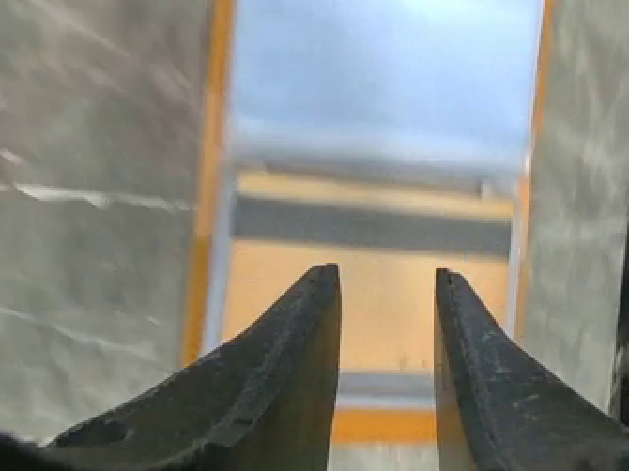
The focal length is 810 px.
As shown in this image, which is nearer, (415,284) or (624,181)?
(415,284)

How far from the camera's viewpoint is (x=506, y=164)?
9.88 inches

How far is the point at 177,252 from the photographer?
0.785ft

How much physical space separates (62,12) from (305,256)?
0.095 m

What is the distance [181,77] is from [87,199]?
4.3 centimetres

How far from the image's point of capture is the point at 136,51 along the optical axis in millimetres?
235

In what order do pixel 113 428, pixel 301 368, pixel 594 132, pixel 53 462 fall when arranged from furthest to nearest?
pixel 594 132 → pixel 301 368 → pixel 113 428 → pixel 53 462

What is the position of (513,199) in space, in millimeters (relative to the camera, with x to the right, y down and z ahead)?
(63, -11, 252)

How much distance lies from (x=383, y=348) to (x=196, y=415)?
0.542 ft

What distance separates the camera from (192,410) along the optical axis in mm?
86

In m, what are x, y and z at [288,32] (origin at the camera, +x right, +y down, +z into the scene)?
(-0.007, -0.059, 0.236)

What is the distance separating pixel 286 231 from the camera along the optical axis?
0.788 feet

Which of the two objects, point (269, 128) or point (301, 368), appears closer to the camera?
point (301, 368)

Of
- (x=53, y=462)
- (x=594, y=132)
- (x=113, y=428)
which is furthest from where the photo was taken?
(x=594, y=132)

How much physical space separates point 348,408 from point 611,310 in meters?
0.097

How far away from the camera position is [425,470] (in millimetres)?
257

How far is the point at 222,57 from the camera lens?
23.7cm

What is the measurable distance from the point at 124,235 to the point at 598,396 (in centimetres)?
16.2

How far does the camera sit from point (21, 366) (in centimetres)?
23.3

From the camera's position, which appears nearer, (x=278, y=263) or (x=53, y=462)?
(x=53, y=462)

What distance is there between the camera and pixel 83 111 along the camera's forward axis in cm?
23.3

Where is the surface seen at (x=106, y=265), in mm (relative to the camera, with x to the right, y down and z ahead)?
(-57, 8, 236)

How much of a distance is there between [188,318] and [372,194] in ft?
0.211
